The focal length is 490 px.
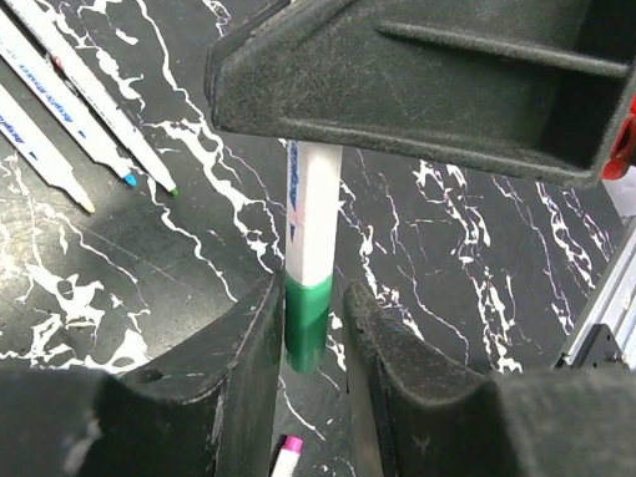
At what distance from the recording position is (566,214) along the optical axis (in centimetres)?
48.1

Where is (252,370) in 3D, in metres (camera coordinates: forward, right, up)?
(0.084, -0.011, -0.022)

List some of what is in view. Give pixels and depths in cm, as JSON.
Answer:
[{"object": "magenta-ended pen", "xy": [286, 475], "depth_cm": 26.0}]

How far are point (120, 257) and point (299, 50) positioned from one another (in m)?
0.177

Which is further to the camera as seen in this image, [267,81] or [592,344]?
[592,344]

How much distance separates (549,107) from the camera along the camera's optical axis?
10.7 centimetres

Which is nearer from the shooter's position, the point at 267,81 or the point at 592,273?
the point at 267,81

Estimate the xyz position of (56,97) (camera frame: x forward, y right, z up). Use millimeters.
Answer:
(221, -120, 65)

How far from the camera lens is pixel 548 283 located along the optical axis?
443 mm

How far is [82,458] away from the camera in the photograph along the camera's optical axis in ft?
0.103

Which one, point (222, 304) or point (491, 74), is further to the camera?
point (222, 304)

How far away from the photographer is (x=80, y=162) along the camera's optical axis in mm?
231

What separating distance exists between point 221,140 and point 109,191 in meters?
0.069

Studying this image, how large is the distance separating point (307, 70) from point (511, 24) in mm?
43

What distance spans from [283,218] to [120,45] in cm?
12.8

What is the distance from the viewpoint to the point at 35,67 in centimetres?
21.8

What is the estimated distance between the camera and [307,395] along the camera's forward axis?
0.929 feet

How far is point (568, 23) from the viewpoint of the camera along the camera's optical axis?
0.325ft
